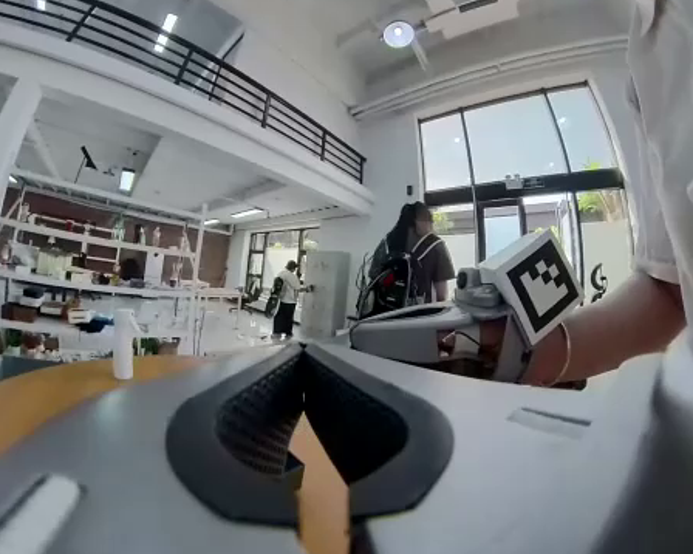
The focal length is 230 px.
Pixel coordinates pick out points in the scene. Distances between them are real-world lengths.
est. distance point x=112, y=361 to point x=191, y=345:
1.96 m
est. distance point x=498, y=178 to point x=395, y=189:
1.93 m
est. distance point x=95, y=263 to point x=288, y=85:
6.66 m
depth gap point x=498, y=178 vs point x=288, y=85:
0.60 m
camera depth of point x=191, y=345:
2.16 m
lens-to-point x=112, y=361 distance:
0.50 m
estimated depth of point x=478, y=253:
3.82 m
